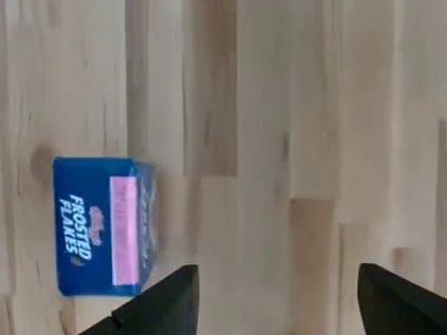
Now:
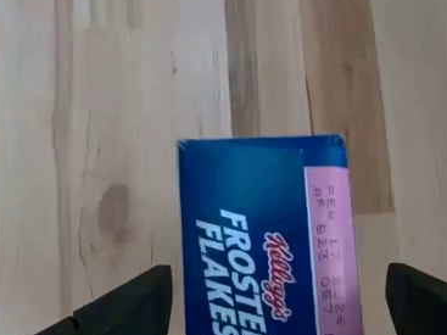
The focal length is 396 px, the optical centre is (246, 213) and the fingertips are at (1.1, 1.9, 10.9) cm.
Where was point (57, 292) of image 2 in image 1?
[3, 218]
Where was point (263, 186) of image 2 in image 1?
[91, 185]
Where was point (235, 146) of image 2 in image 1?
[82, 163]
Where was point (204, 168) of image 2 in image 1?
[64, 175]
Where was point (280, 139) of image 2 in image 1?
[102, 161]
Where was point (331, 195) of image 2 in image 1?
[124, 190]
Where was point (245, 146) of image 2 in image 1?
[87, 163]
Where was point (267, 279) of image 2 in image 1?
[90, 227]
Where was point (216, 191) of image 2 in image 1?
[69, 186]
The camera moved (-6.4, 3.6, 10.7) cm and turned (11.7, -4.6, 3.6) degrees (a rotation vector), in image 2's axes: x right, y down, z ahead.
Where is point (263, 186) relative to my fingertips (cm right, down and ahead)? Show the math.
In image 1: (91, 185)
Lens distortion: small
With the camera's turn undone = (91, 185) rotated by (-11.7, 4.6, -3.6) degrees = (127, 275)
Parallax in x = 127 - 263 = -136 px
Pixels from centre = 127 - 246 = -119 px
Depth = (focal length * move right - pixels from centre * move ahead) / parallax = (396 * (-6.4) - (-119) * 10.7) / (-136) = (-2534.4 - (-1273.3)) / (-136) = -1261.1 / (-136) = 9.3 cm
Right of the camera = (x - centre x) * depth / focal length = (263 - 246) * 9.3 / 396 = 0.4 cm
Down from the camera = (y - centre y) * depth / focal length = (186 - 213) * 9.3 / 396 = -0.6 cm
Offset = (right, down, depth) - fingertips = (0.4, -0.6, 9.3) - (1.1, 1.9, 10.9) = (-0.7, -2.5, -1.6) cm
Between the fingers? no
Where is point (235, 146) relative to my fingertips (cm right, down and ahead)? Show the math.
In image 1: (82, 163)
Lens distortion: small
With the camera's turn undone = (82, 163) rotated by (-11.7, 4.6, -3.6) degrees = (118, 254)
Parallax in x = 118 - 235 = -117 px
Pixels from centre = 118 - 246 = -128 px
Depth = (focal length * move right - pixels from centre * move ahead) / parallax = (396 * (-6.4) - (-128) * 10.7) / (-117) = (-2534.4 - (-1369.6)) / (-117) = -1164.8 / (-117) = 10.0 cm
Right of the camera = (x - centre x) * depth / focal length = (235 - 246) * 10.0 / 396 = -0.3 cm
Down from the camera = (y - centre y) * depth / focal length = (146 - 213) * 10.0 / 396 = -1.7 cm
Offset = (right, down, depth) - fingertips = (-0.3, -1.7, 10.0) - (1.1, 1.9, 10.9) = (-1.4, -3.6, -0.9) cm
Between the fingers? no
